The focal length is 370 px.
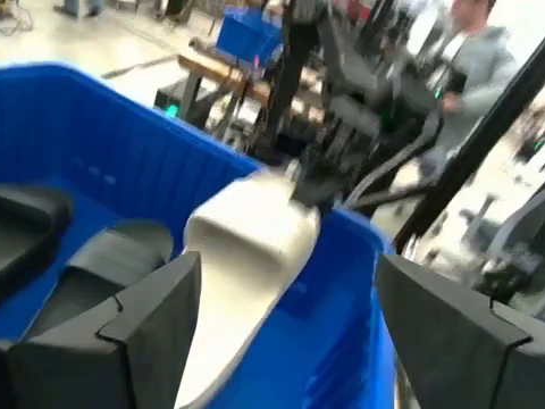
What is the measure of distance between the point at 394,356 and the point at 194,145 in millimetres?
369

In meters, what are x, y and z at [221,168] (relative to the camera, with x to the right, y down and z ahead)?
(-0.073, -0.051, 0.529)

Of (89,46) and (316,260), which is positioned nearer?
(316,260)

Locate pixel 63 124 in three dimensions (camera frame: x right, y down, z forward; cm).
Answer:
(-33.0, -12.6, 56.9)

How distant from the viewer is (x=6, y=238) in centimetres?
38.2

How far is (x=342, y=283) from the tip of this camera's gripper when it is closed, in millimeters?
422

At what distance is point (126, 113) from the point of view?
1.764ft

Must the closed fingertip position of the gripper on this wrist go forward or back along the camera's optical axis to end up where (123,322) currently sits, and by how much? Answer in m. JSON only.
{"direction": "back", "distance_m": 0.046}

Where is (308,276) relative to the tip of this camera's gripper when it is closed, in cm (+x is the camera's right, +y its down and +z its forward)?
(4.7, 8.9, 45.0)

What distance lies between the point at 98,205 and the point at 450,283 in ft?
2.048

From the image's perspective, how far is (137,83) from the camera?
3.214 m

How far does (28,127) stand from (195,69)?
4.132ft

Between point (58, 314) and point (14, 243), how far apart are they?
0.099m

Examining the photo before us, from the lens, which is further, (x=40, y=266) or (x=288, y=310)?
(x=288, y=310)

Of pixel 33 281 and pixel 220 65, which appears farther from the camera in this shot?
pixel 220 65

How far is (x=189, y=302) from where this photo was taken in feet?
0.300

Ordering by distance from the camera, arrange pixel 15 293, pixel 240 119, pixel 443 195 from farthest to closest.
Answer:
pixel 240 119 → pixel 443 195 → pixel 15 293

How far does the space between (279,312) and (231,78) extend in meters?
1.354

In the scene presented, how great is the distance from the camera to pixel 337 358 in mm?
410

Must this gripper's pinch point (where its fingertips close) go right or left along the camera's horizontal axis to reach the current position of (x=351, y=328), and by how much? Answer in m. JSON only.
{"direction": "right", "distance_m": 0.083}

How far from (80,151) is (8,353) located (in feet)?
2.068

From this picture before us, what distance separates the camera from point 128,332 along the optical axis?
0.198 ft

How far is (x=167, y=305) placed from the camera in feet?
0.249

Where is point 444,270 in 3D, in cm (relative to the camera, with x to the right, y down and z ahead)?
(130.2, 50.4, 280.2)

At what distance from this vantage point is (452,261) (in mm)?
2923

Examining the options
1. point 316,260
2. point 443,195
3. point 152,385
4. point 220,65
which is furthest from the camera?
point 220,65

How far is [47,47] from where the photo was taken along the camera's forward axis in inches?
123.67
